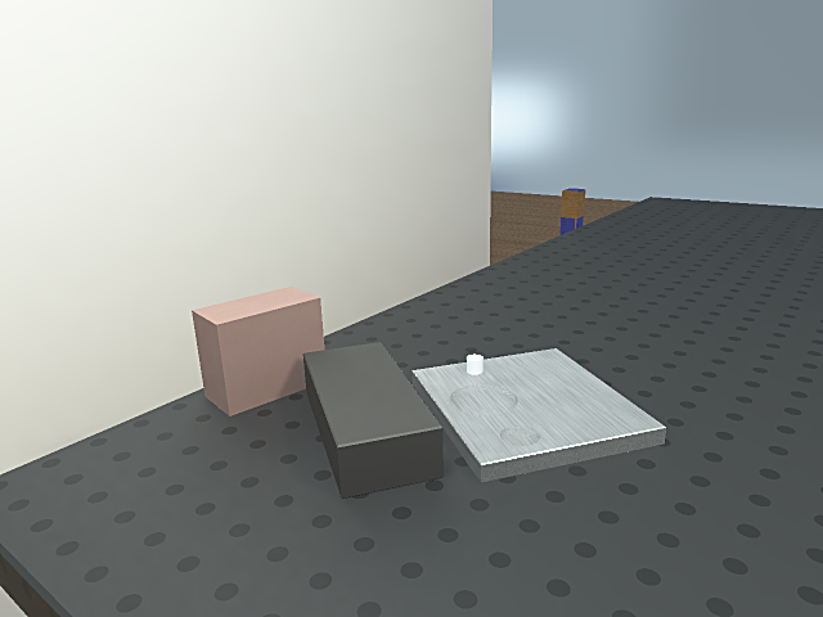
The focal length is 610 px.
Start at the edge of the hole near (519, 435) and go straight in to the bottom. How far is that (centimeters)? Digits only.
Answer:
0.5
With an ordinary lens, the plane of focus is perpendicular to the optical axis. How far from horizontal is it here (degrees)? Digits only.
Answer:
71
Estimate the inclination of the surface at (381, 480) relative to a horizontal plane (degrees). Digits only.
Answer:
90
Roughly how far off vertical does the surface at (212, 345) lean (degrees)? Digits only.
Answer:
1
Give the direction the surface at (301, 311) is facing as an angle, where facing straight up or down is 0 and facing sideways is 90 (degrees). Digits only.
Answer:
90
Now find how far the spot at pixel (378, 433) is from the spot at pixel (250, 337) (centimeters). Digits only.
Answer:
11.6
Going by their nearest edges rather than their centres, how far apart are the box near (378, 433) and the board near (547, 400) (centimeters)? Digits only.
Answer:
1.5
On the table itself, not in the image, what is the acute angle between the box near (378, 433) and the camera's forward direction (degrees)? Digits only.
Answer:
17
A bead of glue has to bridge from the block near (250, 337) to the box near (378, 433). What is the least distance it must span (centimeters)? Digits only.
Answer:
0.7
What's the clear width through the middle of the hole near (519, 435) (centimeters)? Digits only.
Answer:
2.0
